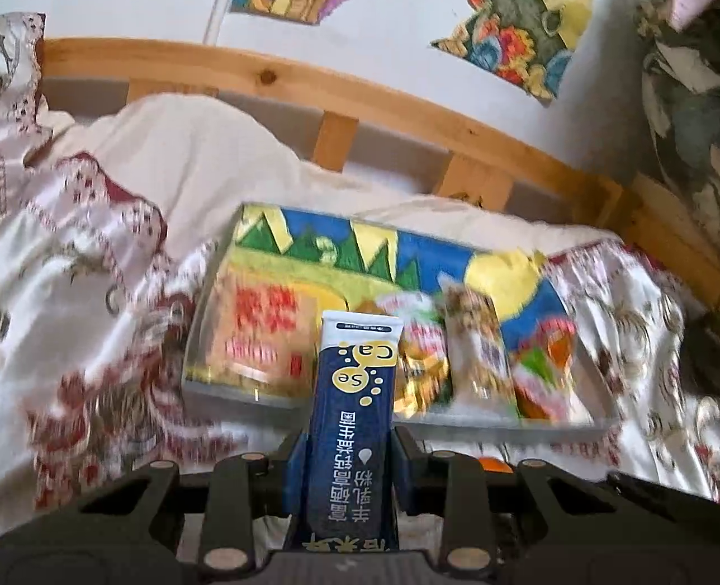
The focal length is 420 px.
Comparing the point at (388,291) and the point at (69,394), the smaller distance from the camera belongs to the point at (69,394).
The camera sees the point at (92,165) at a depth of 30.2cm.
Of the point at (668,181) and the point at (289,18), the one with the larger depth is the point at (668,181).
